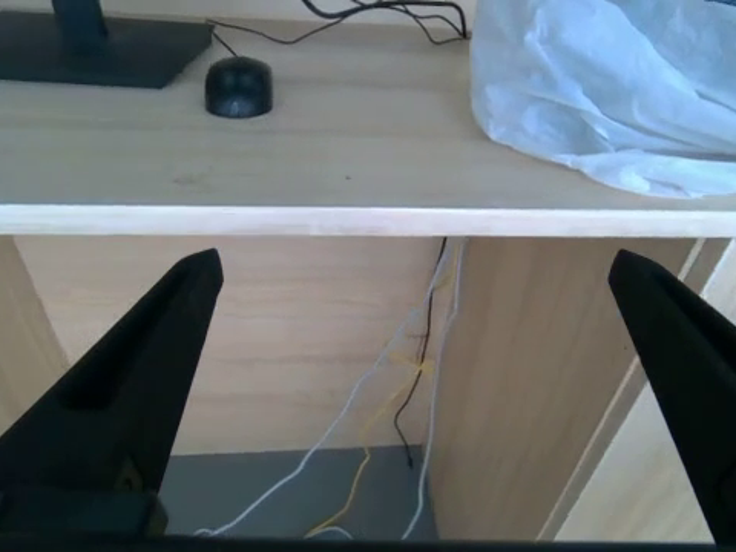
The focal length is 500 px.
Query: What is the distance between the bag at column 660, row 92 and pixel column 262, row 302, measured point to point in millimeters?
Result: Approximately 725 mm
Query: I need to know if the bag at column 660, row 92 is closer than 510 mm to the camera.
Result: Yes
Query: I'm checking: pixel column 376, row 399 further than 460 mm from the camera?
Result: Yes
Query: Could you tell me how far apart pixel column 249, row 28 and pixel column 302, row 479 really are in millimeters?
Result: Approximately 902 mm
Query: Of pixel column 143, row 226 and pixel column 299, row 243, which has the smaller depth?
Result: Pixel column 143, row 226
